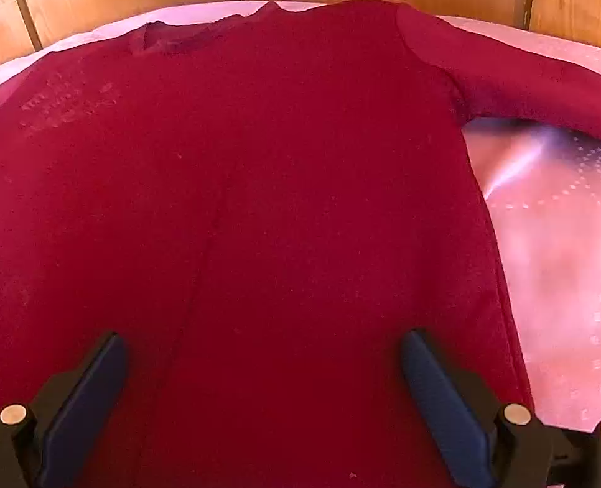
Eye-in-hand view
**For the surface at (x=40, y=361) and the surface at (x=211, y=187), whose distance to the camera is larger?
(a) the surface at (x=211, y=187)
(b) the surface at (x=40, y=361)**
(a)

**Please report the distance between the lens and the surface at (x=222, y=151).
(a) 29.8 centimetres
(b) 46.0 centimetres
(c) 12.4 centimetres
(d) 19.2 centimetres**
(d)

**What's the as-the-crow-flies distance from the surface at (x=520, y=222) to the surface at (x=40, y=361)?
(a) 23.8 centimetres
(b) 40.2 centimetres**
(a)

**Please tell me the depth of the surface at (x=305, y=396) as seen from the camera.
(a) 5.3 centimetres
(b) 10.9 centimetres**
(b)

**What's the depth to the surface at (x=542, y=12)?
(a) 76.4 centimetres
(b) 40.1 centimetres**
(b)

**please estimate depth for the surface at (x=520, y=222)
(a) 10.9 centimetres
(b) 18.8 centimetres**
(b)

